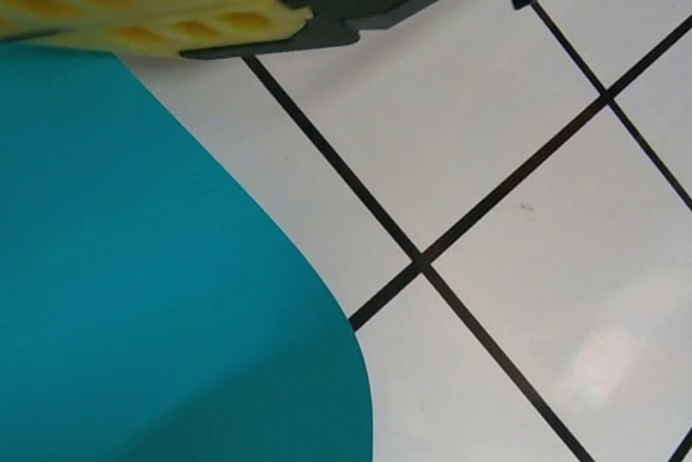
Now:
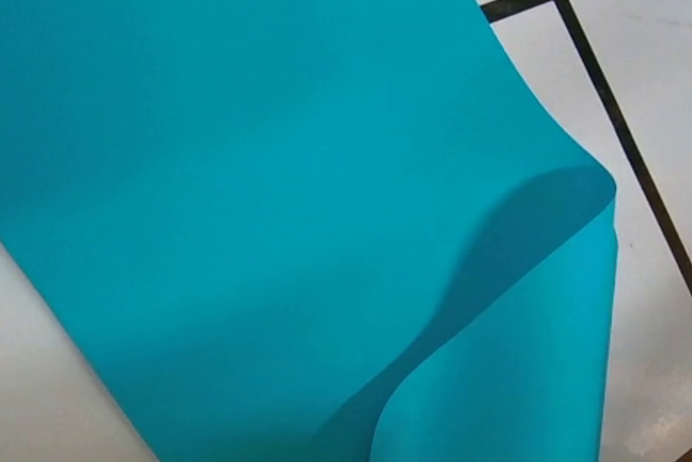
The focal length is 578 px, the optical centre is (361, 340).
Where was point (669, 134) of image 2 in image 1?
[307, 71]
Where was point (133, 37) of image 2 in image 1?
out of view
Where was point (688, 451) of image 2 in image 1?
[367, 301]
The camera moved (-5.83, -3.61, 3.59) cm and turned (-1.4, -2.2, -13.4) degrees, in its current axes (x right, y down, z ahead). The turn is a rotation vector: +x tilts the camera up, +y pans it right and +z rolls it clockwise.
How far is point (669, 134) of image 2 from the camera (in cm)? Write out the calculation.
In image 1: (307, 71)
Lens distortion: small
With the camera's turn undone = (307, 71) rotated by (1.4, 2.2, 13.4) degrees = (395, 51)
Disparity in x = 395 - 669 = -274 px
Pixels from centre = 395 - 361 = 34 px
Depth = (focal length * move right - pixels from centre * move ahead) / disparity = (578 * (-5.83) - 34 * 3.59) / (-274) = (-3369.74 - 122.06) / (-274) = -3491.8 / (-274) = 12.7 cm
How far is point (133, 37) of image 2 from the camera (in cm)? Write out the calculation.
In image 1: out of view, so can't triangulate
Estimated depth ~ 9.1 cm
